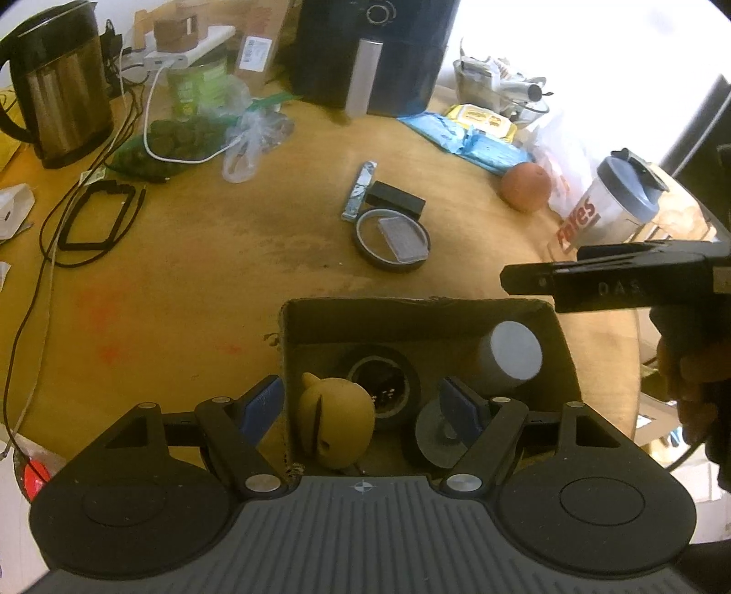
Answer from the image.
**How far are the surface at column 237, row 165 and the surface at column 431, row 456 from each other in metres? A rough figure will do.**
About 0.39 meters, straight-line.

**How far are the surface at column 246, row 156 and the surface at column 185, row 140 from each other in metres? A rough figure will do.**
About 0.09 meters, straight-line.

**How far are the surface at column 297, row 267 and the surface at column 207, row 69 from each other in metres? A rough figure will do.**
About 0.35 meters, straight-line.

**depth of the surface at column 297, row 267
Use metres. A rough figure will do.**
Roughly 0.33 meters.

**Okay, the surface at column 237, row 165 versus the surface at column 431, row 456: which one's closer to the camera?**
The closer one is the surface at column 431, row 456.

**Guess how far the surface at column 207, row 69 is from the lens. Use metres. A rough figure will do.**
It's roughly 0.37 meters from the lens.

